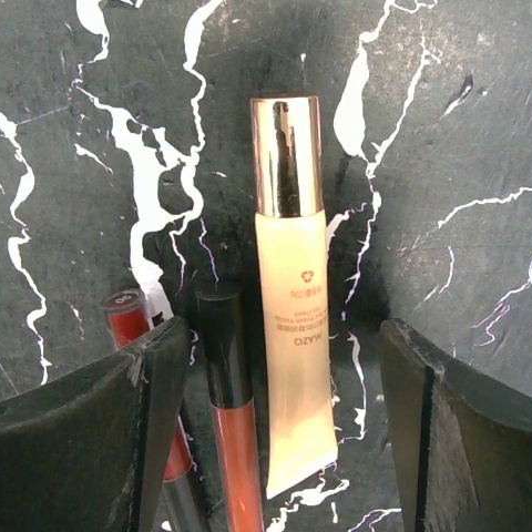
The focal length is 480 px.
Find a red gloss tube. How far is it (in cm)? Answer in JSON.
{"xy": [220, 299], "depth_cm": 14.0}
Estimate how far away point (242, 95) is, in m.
0.126
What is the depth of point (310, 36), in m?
0.121
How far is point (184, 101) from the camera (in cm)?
12.6
